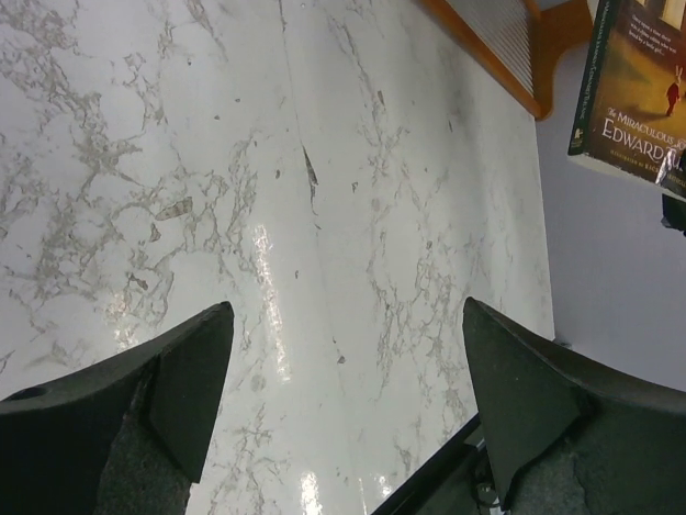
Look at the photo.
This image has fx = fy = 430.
Kindly provide the distance between the spot at pixel [201, 338] and the spot at pixel [362, 428]. [inches]
12.2 inches.

From where the camera is, is the spot at pixel [240, 480] the more distant one compared to the spot at pixel [418, 355]?
Nope.

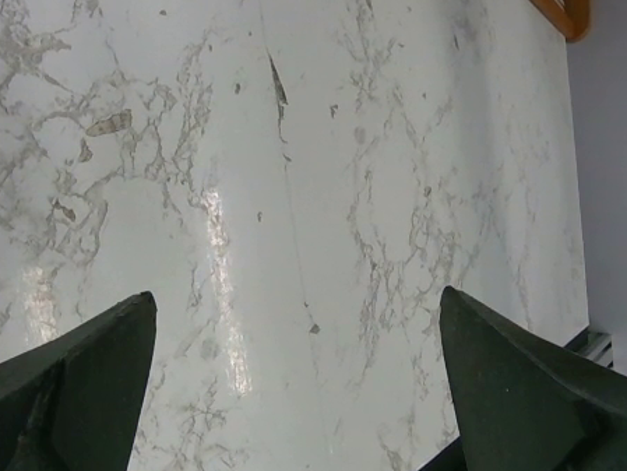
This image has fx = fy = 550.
Kindly provide the distance between the spot at pixel [401, 351] and the spot at pixel [63, 168]. [inches]
11.6 inches.

From where the camera is, is the spot at pixel [401, 351] the more distant one compared to the spot at pixel [205, 169]?
Yep.

